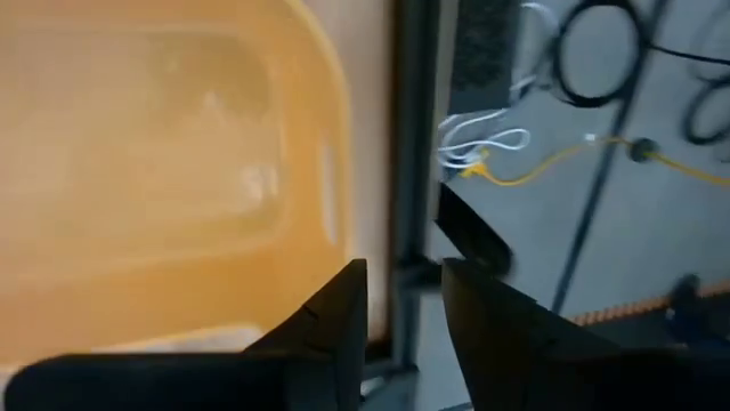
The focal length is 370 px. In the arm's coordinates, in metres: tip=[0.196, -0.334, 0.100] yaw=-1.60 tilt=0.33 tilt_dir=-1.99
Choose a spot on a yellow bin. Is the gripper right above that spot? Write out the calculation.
Yellow bin: pixel (176, 118)
Spot straight below the gripper: (340, 175)
Error right in the picture ≈ -0.068 m
Error up in the picture ≈ 0.027 m
Picture right, in the arm's axes = (cos(yaw), sin(yaw)) = (cos(-1.60), sin(-1.60)) = (-0.029, -1.000)
Picture up, in the arm's axes = (-sin(yaw), cos(yaw)) = (1.000, -0.029)
Move = error right * picture right + error up * picture up = -0.068 * (-0.029, -1.000) + 0.027 * (1.000, -0.029) = (0.029, 0.067) m
Target = tip + move = (0.196, -0.334) + (0.029, 0.067) = (0.225, -0.267) m
Length of the move = sqrt(0.029^2 + 0.067^2) = 0.073 m
Lined up (within 0.02 m)? 0.073 >= 0.02, so no
